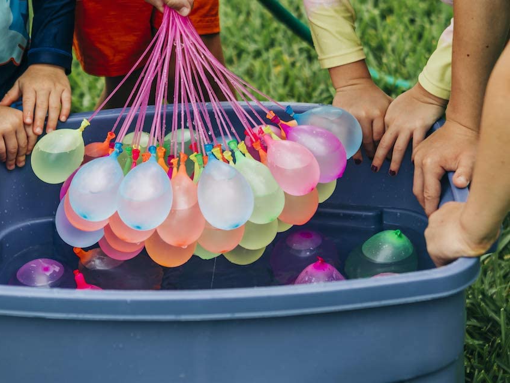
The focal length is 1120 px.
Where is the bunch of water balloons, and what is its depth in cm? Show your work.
Location: (197, 162)
Endpoints: (41, 179), (360, 140)
Span in the image = sqrt((360 - 41)**2 + (179 - 140)**2) = 321 px
Physical span ~ 34.1 cm
Depth = focal length * physical span / span in the image = 1120 * 34.1 / 321 = 119.0 cm
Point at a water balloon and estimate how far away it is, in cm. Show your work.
Location: (145, 196)
Endpoints: (138, 229), (155, 146)
Span in the image = sqrt((155 - 138)**2 + (229 - 146)**2) = 85 px
Physical span ~ 8.3 cm
Depth = focal length * physical span / span in the image = 1120 * 8.3 / 85 = 109.4 cm
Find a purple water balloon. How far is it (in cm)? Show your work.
Location: (300, 254)
Endpoints: (270, 265), (332, 242)
Span in the image = sqrt((332 - 270)**2 + (265 - 242)**2) = 66 px
Physical span ~ 7.7 cm
Depth = focal length * physical span / span in the image = 1120 * 7.7 / 66 = 130.7 cm
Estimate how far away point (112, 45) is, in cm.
148.7
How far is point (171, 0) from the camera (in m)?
1.194
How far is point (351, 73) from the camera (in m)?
1.337
